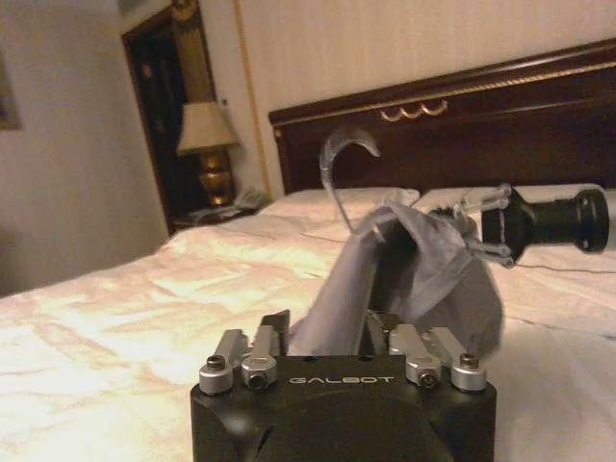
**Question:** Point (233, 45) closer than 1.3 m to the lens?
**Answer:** no

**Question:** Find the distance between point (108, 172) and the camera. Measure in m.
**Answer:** 3.46

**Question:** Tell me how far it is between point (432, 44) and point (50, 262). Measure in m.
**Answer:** 3.28

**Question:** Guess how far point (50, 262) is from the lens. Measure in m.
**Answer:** 3.15

